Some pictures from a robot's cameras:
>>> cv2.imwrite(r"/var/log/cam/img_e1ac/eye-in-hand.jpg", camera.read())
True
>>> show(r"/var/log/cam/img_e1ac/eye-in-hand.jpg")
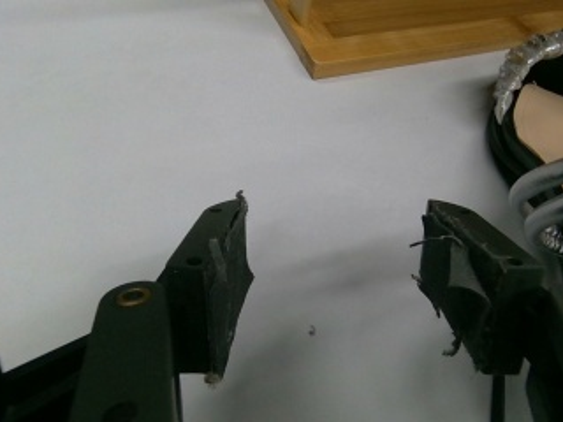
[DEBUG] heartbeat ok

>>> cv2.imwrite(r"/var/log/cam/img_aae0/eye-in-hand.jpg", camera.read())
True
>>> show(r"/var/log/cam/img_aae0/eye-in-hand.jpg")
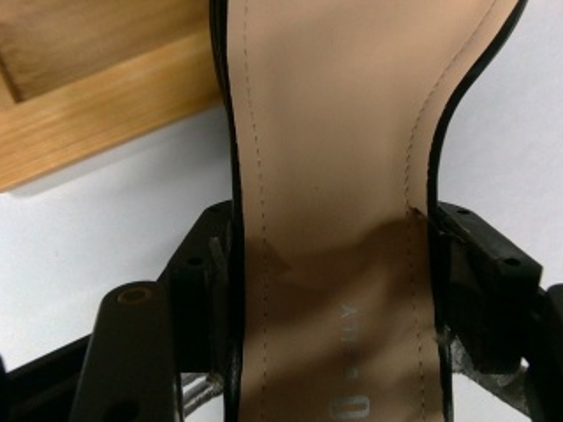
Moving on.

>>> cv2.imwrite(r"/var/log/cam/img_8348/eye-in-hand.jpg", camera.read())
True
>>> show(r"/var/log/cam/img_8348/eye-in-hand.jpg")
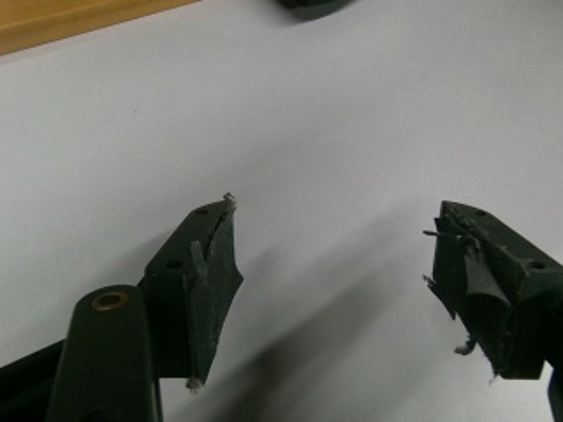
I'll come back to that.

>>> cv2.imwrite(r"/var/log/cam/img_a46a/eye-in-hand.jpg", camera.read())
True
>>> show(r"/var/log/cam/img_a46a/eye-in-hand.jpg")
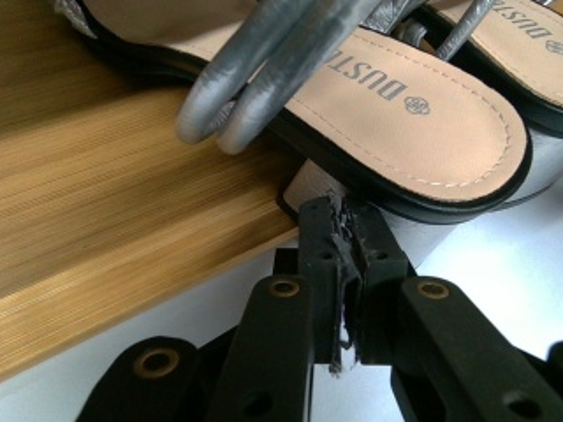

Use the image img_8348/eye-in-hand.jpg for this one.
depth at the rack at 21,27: 13.6 cm
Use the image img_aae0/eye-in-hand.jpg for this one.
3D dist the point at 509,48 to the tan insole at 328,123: 8.4 cm
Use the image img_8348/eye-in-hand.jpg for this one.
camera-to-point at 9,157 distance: 12.5 cm
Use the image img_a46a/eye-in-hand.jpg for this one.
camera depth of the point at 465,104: 10.0 cm
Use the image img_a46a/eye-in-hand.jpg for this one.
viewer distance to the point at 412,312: 6.6 cm
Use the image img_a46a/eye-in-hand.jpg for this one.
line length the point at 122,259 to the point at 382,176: 8.5 cm
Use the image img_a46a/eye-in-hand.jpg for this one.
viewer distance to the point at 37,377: 11.5 cm
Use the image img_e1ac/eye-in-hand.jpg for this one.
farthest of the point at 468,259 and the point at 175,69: the point at 175,69
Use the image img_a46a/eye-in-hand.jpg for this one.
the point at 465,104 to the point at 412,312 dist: 6.3 cm
